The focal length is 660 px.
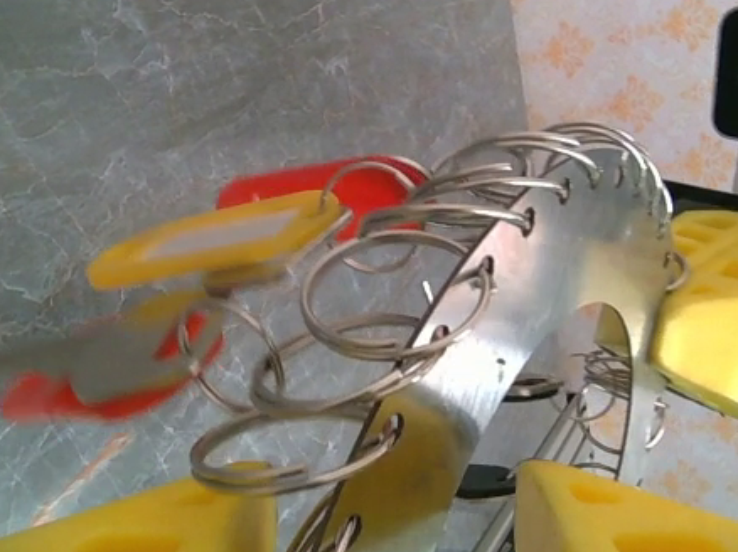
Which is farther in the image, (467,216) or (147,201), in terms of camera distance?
(147,201)

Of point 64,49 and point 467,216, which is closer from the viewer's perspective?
point 467,216

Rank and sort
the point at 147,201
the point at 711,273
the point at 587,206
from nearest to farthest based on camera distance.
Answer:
the point at 587,206 < the point at 711,273 < the point at 147,201

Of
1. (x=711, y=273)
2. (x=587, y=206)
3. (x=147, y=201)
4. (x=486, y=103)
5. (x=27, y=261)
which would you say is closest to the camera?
(x=587, y=206)

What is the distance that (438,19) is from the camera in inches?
19.27

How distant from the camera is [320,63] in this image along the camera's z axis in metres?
0.350

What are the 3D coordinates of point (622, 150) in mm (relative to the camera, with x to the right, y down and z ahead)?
(47, -23, 120)

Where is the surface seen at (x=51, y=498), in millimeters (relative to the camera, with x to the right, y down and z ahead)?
(-97, 68, 208)

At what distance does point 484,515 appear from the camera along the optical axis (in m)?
0.496

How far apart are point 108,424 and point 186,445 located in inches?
1.44

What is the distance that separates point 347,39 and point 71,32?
0.185 meters

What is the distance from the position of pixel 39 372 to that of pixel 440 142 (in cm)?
33.5

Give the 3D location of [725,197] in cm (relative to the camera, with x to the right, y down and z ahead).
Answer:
(11.8, -2.6, 21.4)

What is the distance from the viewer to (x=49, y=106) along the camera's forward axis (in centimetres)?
21.4

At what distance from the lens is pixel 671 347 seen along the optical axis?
0.153m

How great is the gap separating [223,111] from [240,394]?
0.396 feet

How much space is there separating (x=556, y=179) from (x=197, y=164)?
193 mm

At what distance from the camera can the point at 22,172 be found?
20.5cm

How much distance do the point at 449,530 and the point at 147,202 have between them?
30.9 centimetres

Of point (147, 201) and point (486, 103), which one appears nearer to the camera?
point (147, 201)

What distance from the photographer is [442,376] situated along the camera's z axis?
0.093 meters

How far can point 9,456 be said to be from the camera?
0.198 meters

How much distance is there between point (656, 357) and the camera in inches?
6.08
